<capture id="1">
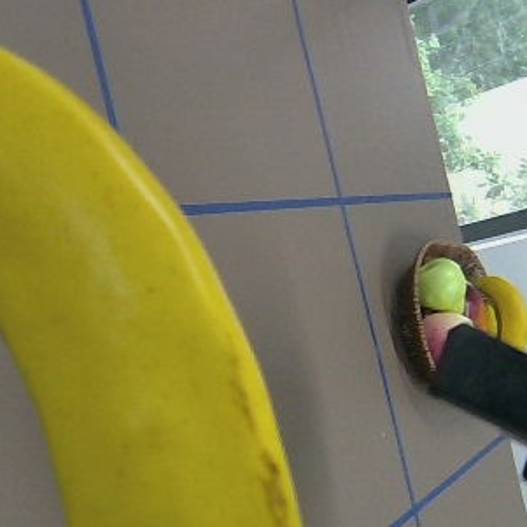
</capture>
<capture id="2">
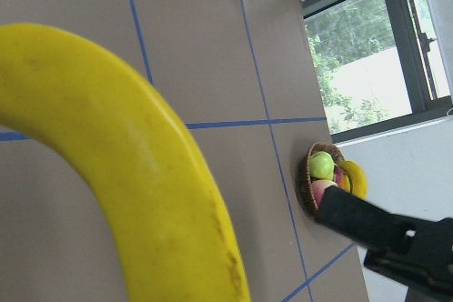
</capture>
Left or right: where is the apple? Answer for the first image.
right
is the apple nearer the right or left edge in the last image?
right
